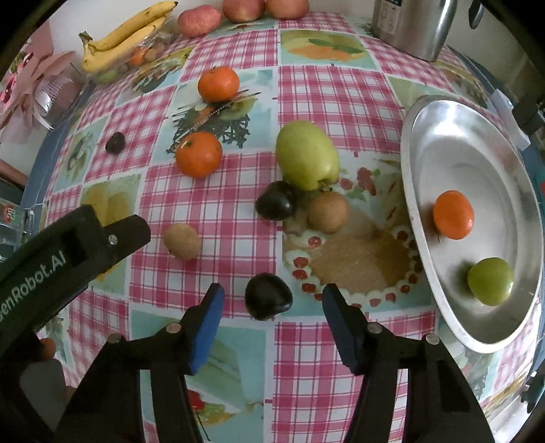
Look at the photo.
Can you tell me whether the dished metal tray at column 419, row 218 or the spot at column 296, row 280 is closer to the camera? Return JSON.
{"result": "dished metal tray at column 419, row 218"}
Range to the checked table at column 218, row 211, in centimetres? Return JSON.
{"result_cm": 15}
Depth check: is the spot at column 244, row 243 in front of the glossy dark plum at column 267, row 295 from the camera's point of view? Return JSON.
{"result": false}
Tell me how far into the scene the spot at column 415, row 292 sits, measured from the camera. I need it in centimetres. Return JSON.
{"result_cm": 12}
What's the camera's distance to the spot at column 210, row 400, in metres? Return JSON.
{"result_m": 0.12}
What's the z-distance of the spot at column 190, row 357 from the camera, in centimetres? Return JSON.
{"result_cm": 6}
